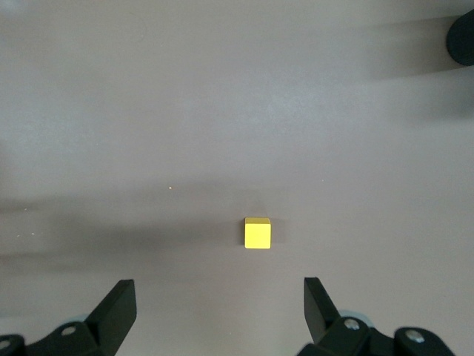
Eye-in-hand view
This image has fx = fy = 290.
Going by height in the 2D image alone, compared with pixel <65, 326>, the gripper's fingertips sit higher.
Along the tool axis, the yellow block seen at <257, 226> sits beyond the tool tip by 37 centimeters.
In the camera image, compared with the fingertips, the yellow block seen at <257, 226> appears higher.
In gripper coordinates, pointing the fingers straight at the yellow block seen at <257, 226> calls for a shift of 5 centimeters right and 7 centimeters down.
